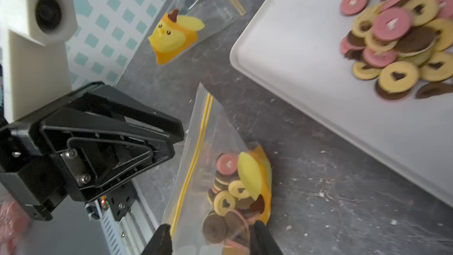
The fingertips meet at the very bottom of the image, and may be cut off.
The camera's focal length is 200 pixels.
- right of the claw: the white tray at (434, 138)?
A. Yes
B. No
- A. Yes
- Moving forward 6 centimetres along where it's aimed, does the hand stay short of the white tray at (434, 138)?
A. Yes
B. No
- A. Yes
